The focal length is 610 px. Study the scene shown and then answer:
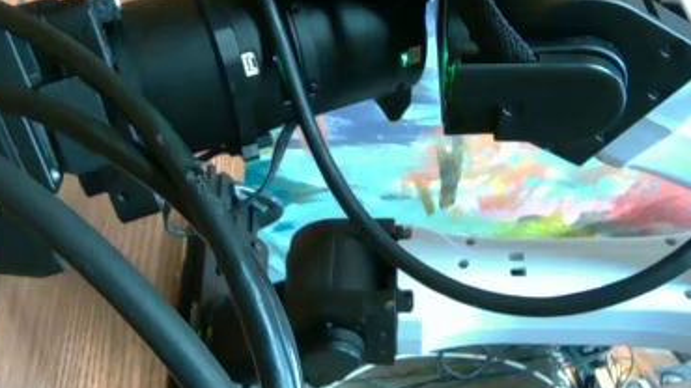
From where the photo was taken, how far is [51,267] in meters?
0.152

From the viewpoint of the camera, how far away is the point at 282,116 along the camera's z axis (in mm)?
214

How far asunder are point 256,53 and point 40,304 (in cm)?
23.4

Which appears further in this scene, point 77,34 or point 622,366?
point 622,366

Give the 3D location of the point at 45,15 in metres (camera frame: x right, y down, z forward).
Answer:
(-0.080, -0.047, 0.158)

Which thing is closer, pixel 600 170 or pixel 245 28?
pixel 245 28

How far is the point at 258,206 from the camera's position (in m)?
0.517

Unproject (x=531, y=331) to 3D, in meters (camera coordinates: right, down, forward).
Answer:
(0.103, 0.077, 0.342)

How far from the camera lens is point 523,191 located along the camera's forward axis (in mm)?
1269

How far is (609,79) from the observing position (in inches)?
7.58

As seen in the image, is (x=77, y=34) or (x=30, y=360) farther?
(x=30, y=360)

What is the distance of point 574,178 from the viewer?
4.063 ft

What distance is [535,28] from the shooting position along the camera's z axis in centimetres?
19.1

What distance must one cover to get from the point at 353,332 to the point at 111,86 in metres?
0.242

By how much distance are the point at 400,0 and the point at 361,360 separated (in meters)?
0.205

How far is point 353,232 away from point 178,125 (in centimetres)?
18.0

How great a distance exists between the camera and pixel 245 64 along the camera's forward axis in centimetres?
19.7

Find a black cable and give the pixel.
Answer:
(264, 362)
